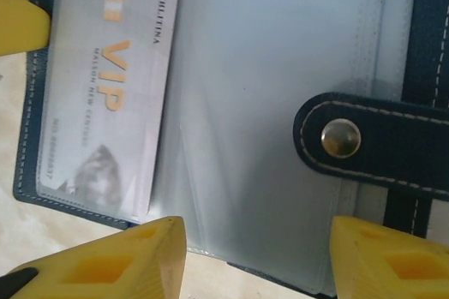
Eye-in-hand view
From the camera's perspective, should a hand pushing the white VIP credit card seen at (x=112, y=24) sideways toward the gripper start on its right or left side?
left

From the camera, which is not to the right of the other, the white VIP credit card seen at (x=112, y=24) or the snap button seen at (x=340, y=135)?
the white VIP credit card

Which half of the frame is the worse place to drop a tool that must not touch the snap button seen at (x=340, y=135), right or left?
right

If a lamp at the camera lit two equally pale objects, which would get less light, the white VIP credit card seen at (x=112, y=24) or the snap button seen at (x=340, y=135)?
the white VIP credit card

